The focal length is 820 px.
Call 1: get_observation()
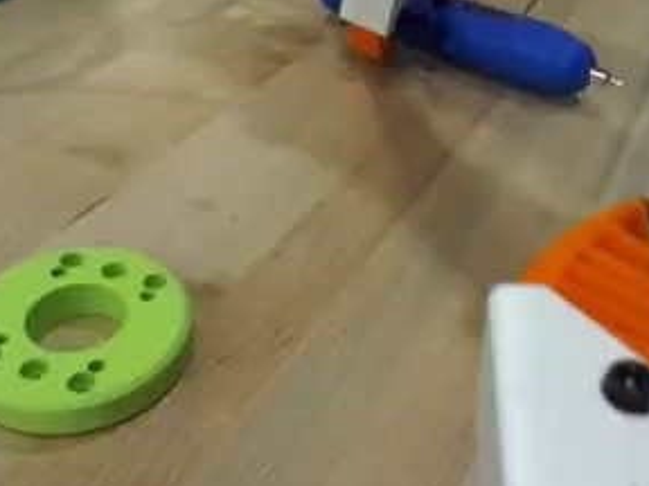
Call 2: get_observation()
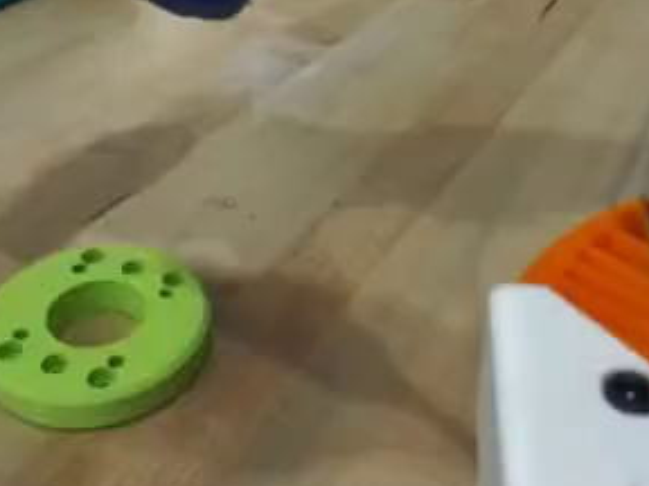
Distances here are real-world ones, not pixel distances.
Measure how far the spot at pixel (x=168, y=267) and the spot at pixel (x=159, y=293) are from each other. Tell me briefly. It comes to 15 mm.
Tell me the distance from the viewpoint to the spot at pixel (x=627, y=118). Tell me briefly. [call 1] I'd say 535 mm.
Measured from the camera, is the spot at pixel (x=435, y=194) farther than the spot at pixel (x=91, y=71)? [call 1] no
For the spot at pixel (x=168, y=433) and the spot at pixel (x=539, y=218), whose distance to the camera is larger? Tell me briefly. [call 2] Farther: the spot at pixel (x=539, y=218)
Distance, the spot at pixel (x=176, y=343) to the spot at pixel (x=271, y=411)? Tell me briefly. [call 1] ~47 mm
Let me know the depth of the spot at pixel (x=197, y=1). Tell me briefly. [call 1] Looks like 626 mm.
